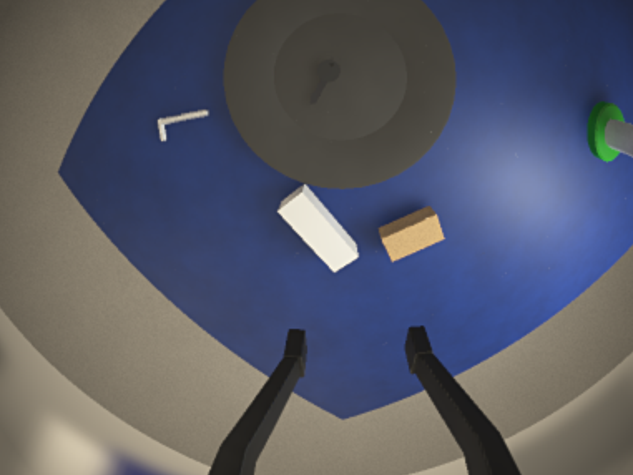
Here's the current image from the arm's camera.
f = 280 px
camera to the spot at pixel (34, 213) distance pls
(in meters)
1.151
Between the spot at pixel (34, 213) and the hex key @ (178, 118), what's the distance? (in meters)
1.896
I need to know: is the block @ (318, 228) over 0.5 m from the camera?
No.
